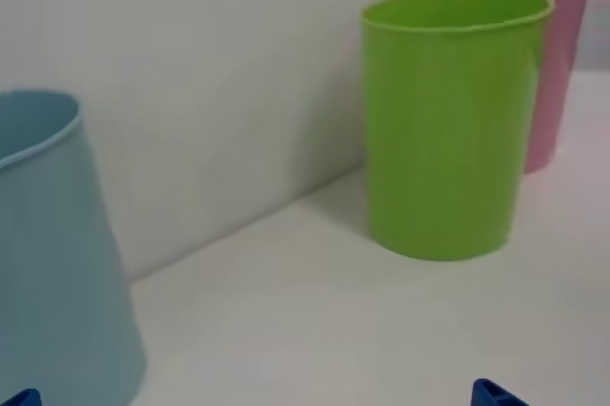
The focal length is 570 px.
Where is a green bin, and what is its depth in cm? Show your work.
Pixel: (448, 121)
Edges: (366, 124), (530, 124)
Size in pixels = 530 - 366 = 164 px
True size ≈ 14.8 cm
Distance = focal length · true size / size in pixels = 570 · 14.8 / 164 = 51.4 cm
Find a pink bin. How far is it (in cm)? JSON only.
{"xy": [557, 66], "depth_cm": 61.9}
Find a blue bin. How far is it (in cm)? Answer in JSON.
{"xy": [13, 259], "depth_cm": 33.3}
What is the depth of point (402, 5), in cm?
56.8
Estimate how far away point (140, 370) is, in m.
0.461
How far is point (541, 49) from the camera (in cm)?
47.8
